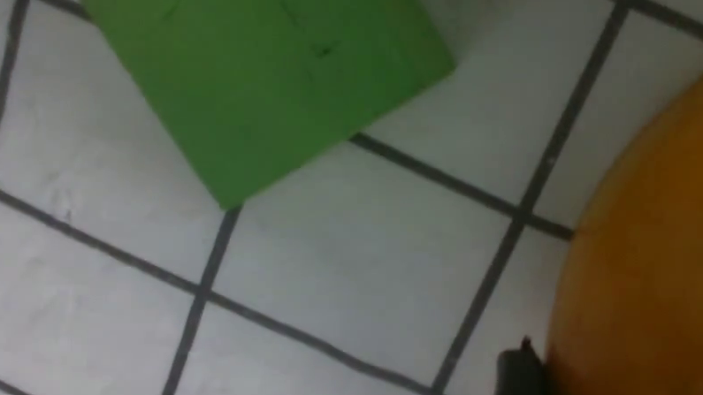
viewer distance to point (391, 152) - 14.0 centimetres
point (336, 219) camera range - 14.5 centimetres
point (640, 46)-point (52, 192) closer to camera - point (640, 46)
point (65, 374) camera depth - 16.5 centimetres
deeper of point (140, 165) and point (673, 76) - point (140, 165)
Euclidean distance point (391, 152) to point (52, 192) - 6.4 centimetres
